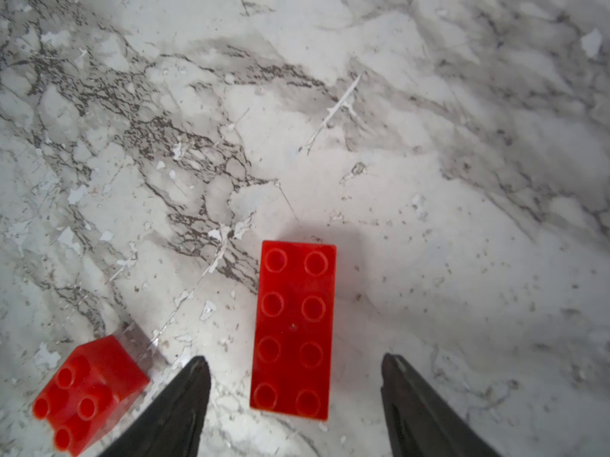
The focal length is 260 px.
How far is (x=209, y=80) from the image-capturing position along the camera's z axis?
5.49 inches

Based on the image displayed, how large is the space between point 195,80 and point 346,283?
0.432ft

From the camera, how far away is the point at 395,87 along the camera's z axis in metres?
0.130

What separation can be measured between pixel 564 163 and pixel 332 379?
13.8 centimetres

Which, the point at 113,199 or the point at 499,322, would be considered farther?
the point at 113,199

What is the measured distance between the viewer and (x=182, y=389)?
7.9 cm

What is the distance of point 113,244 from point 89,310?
0.115 ft

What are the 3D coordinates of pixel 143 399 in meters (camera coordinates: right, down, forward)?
(-0.082, 0.080, 0.124)

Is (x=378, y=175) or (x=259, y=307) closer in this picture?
(x=259, y=307)

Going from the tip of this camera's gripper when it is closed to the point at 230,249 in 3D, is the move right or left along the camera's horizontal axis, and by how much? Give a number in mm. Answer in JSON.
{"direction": "left", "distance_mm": 33}

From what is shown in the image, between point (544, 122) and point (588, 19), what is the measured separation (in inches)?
2.02

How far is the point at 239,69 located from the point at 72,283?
14.4 centimetres

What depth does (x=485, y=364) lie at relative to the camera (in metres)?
0.114

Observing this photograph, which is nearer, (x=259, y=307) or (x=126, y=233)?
(x=259, y=307)

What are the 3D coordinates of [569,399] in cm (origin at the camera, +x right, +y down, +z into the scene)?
(10.6, 6.5, 11.1)

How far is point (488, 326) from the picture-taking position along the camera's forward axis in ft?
0.380

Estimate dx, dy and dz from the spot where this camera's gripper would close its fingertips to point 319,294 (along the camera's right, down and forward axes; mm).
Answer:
(11, -25, 9)

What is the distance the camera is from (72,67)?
0.487ft

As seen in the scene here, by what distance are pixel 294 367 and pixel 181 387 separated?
0.138 ft

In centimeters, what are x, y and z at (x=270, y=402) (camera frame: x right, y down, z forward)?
(-1.4, 6.4, 10.1)

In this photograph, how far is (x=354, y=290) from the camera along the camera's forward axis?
0.400 feet

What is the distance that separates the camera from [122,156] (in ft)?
0.456

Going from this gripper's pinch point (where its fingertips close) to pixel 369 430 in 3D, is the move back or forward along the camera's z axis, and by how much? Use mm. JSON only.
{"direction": "forward", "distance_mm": 20}

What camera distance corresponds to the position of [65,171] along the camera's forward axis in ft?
0.463

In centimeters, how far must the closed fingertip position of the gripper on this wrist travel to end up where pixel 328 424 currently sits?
4.2
